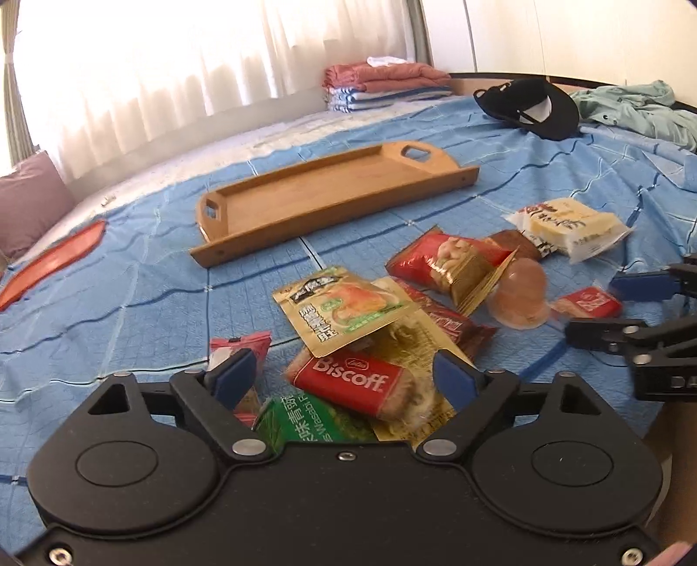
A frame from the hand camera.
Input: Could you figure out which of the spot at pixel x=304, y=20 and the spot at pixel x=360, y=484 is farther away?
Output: the spot at pixel x=304, y=20
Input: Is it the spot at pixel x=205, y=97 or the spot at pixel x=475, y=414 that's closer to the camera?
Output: the spot at pixel x=475, y=414
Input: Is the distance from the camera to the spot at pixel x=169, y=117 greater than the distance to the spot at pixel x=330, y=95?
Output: no
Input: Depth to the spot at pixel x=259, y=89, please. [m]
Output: around 1.43 m
